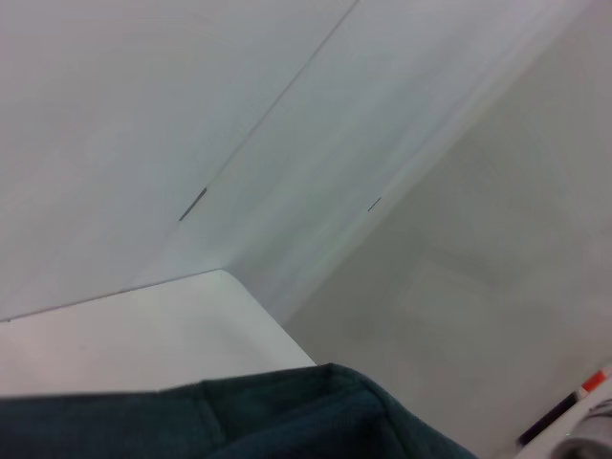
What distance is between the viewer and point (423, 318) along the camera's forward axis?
158.8 centimetres

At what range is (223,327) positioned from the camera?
0.707 metres

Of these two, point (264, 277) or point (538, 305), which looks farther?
point (538, 305)

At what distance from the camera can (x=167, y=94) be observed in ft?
1.264

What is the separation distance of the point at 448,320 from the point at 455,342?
0.205 ft

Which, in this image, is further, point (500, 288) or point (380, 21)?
point (500, 288)

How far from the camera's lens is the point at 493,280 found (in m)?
1.521

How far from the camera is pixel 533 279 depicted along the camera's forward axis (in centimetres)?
149.3

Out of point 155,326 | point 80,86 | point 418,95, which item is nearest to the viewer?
point 80,86

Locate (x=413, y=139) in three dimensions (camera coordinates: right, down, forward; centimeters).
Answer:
(20.5, -16.7, 104.9)

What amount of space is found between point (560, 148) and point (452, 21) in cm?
87.1

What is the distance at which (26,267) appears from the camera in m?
0.431

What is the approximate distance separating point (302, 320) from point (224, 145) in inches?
48.25

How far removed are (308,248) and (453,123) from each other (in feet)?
1.403

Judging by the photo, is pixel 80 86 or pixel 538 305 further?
pixel 538 305

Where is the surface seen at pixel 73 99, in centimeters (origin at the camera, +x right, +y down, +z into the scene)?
(-12.5, -7.3, 32.5)

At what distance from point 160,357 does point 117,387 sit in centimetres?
7.5

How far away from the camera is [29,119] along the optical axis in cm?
31.2

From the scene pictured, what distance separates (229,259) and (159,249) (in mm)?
218

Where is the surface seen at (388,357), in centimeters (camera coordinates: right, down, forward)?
(24.8, 35.0, 163.1)

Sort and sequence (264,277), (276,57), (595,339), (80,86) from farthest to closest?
(595,339) > (264,277) > (276,57) > (80,86)

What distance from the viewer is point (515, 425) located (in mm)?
1558

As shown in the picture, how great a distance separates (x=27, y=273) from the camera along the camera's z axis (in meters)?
0.440
